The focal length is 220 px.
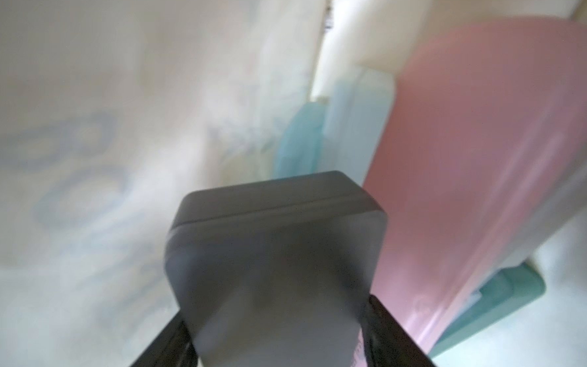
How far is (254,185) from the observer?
7.2cm

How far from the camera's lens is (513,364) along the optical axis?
15.9cm

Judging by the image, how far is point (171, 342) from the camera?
6.1 cm

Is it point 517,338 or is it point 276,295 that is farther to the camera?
point 517,338

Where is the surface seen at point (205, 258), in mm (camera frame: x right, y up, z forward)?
(-23, -18, 57)

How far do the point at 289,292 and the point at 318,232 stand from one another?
0.073ft

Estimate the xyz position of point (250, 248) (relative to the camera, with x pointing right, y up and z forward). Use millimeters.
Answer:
(-11, -16, 58)

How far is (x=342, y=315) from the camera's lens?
79mm

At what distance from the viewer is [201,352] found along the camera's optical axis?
64 millimetres

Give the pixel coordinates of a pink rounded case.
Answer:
(471, 162)

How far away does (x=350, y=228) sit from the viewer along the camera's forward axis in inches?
2.44

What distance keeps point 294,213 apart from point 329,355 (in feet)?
0.20

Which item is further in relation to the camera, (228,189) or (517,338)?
(517,338)

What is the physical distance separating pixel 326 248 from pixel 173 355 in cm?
5.2

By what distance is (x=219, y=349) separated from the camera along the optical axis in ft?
0.24

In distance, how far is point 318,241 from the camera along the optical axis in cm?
6.2
